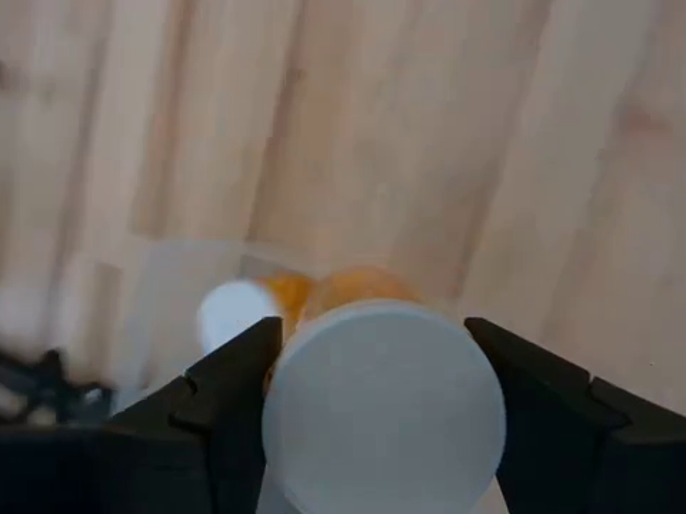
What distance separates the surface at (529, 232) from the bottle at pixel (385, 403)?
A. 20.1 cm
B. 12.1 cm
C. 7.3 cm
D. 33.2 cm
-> A. 20.1 cm
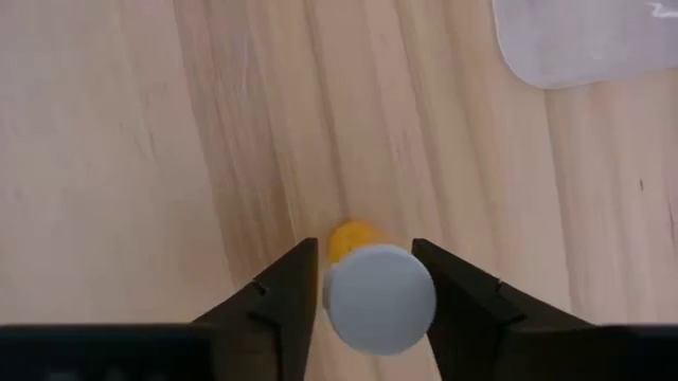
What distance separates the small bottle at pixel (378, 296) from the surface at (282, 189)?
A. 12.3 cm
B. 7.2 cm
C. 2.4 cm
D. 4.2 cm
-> B. 7.2 cm
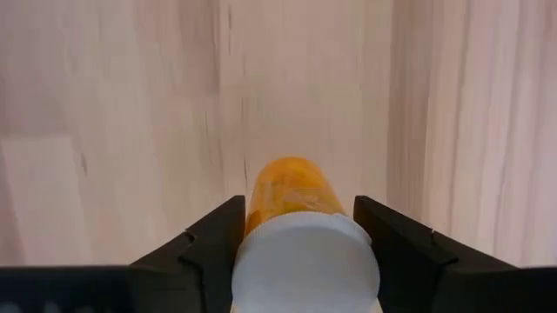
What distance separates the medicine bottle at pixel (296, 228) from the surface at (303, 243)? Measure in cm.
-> 0.4 cm
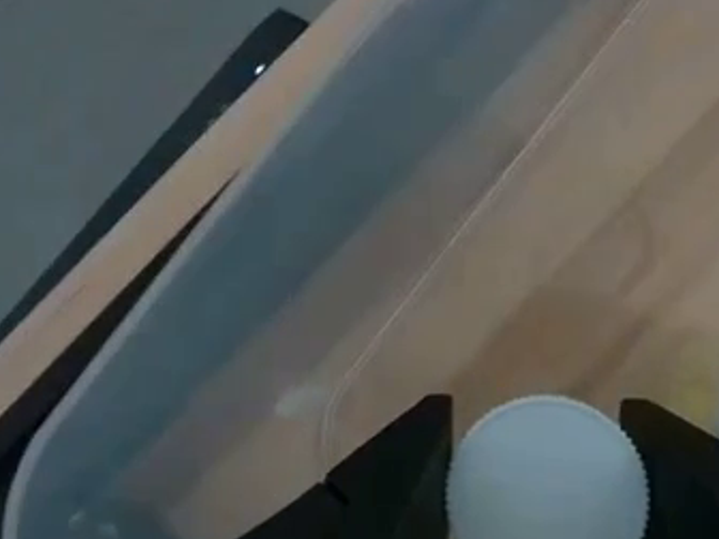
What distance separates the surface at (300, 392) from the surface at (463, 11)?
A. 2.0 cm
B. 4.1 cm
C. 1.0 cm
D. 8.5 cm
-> D. 8.5 cm
